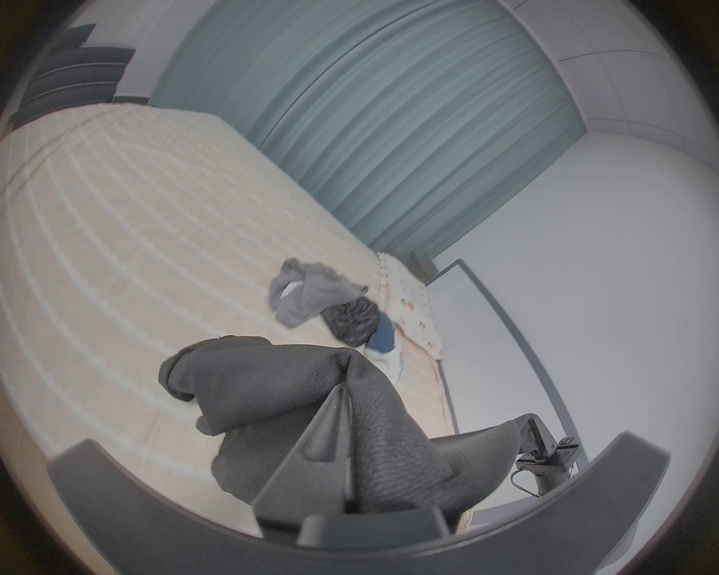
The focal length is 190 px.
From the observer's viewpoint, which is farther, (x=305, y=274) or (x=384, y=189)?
(x=384, y=189)

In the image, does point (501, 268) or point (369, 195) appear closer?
point (501, 268)

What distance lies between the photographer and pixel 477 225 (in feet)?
4.876

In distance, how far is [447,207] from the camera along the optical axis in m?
1.456

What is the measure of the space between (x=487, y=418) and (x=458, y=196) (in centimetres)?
152.9

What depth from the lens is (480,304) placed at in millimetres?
986

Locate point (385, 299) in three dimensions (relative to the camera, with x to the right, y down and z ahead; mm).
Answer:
(128, 59, 919)

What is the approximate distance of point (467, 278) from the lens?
1.181m

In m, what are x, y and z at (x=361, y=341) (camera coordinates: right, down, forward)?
(0.008, 0.165, 0.573)

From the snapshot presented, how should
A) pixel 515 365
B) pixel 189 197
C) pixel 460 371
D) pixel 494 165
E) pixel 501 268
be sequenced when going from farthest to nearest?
pixel 494 165, pixel 501 268, pixel 460 371, pixel 515 365, pixel 189 197

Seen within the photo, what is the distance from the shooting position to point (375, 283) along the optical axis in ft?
3.329

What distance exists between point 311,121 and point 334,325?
142.9 centimetres

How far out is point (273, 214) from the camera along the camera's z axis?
68.0cm

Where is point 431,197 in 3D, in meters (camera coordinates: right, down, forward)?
(0.581, -0.721, 1.407)

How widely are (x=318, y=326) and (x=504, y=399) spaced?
77.3 centimetres

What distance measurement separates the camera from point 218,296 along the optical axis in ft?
1.113

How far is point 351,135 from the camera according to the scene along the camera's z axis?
115.4cm

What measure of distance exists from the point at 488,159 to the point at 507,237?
66.2cm

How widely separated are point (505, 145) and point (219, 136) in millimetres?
1979

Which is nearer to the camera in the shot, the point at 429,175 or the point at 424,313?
the point at 424,313

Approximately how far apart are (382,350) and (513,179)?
1.807 meters

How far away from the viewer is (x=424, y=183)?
133.4 cm

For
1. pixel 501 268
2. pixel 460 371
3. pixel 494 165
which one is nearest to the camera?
pixel 460 371
